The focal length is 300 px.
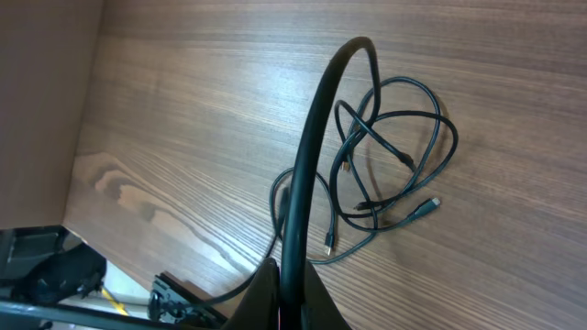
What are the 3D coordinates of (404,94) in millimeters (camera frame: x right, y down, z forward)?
(157, -95, 407)

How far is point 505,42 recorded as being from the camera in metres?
0.35

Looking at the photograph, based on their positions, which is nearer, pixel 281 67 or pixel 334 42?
pixel 334 42

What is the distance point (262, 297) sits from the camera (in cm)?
6.8

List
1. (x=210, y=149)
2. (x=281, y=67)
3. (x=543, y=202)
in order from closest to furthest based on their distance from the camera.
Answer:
(x=543, y=202) < (x=281, y=67) < (x=210, y=149)

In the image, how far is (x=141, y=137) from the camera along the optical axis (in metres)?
0.65

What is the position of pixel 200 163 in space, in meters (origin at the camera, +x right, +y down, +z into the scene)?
(-0.173, -0.001, 0.571)

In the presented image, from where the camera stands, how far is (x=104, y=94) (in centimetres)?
71.8

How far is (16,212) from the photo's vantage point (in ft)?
2.31

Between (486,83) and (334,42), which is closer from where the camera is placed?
(486,83)

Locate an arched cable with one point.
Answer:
(315, 128)

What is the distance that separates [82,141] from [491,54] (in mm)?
879

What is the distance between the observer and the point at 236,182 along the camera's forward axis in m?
0.53

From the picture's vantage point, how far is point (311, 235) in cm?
46.4

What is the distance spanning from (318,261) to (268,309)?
0.41 metres

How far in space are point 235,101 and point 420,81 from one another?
12.11 inches

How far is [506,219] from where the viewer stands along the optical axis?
0.35m

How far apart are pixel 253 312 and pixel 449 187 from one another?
382 millimetres
